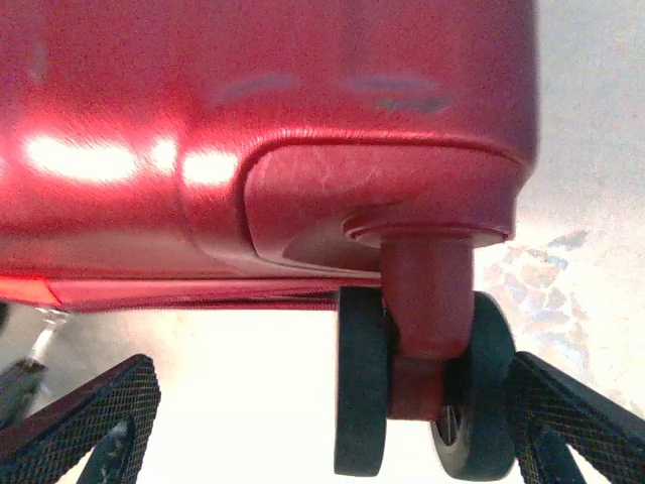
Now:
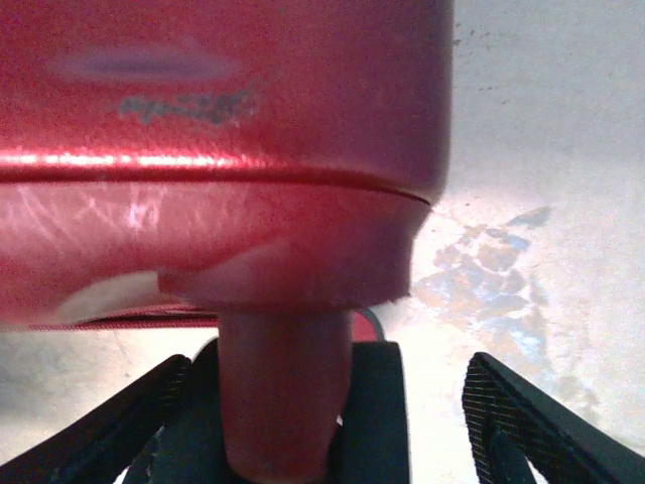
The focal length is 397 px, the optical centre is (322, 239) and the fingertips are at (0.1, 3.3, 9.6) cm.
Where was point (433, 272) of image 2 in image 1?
[483, 288]
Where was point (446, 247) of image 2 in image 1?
[492, 265]
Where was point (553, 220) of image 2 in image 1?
[589, 242]
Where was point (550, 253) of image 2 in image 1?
[588, 272]
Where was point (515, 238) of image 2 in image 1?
[555, 258]
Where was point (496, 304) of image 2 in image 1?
[539, 318]
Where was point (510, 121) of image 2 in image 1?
[546, 156]
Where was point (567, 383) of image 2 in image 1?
[612, 396]
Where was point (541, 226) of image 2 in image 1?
[578, 247]
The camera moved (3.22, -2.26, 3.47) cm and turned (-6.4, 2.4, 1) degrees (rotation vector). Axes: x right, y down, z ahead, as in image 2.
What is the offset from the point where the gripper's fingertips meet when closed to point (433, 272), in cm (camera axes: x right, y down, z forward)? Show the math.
Same point in image 1: (483, 288)
Lens distortion: small
Corrected for the turn = (483, 288) rotated by (6.4, -2.4, -1) degrees = (463, 240)
Disparity in y = 240 − 272 = -32 px
Pixels from centre = 240 − 239 = 1 px
Depth = (focal length × move down − pixels from centre × move ahead) / disparity = (397 × (-2.26) − 1 × 3.47) / (-32) = (-897.22 − 3.47) / (-32) = -900.69 / (-32) = 28.1 cm
Right of the camera = (x − centre x) × depth / focal length = (433 − 322) × 28.1 / 397 = 7.9 cm
Down from the camera = (y − centre y) × depth / focal length = (272 − 239) × 28.1 / 397 = 2.3 cm
Offset = (right, down, depth) − fingertips = (7.9, 2.3, 28.1) − (0.1, 3.3, 9.6) = (7.8, -1.0, 18.5) cm
Would closing now pinch that exact spot? no
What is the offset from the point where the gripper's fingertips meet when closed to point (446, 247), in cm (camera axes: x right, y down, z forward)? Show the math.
Same point in image 1: (492, 265)
Lens distortion: small
Corrected for the turn = (492, 265) rotated by (6.4, -2.4, -1) degrees = (473, 218)
Disparity in y = 218 − 247 = -29 px
Pixels from centre = 218 − 239 = -21 px
Depth = (focal length × move down − pixels from centre × move ahead) / disparity = (397 × (-2.26) − (-21) × 3.47) / (-29) = (-897.22 − (-72.87)) / (-29) = -824.35 / (-29) = 28.4 cm
Right of the camera = (x − centre x) × depth / focal length = (446 − 322) × 28.4 / 397 = 8.9 cm
Down from the camera = (y − centre y) × depth / focal length = (247 − 239) × 28.4 / 397 = 0.6 cm
Offset = (right, down, depth) − fingertips = (8.9, 0.6, 28.4) − (0.1, 3.3, 9.6) = (8.8, -2.7, 18.8) cm
Would closing now pinch that exact spot? no
